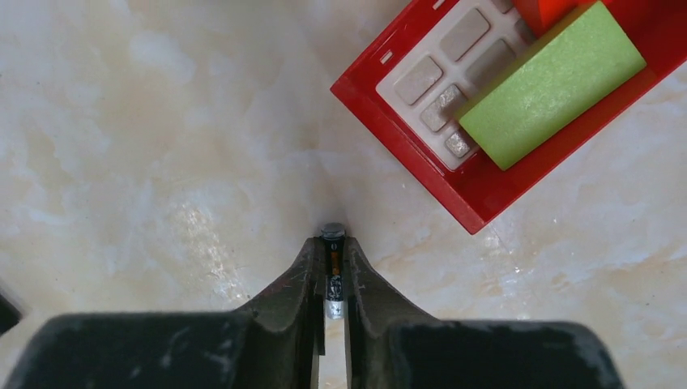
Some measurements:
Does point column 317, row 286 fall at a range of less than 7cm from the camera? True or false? False
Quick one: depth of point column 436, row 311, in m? 0.159m.
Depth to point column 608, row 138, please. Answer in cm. Estimated at 13.3cm.
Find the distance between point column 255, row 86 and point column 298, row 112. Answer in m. I get 0.019m.
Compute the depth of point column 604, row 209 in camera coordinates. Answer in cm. That's 14.1cm.
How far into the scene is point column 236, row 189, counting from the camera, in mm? 148mm or so.
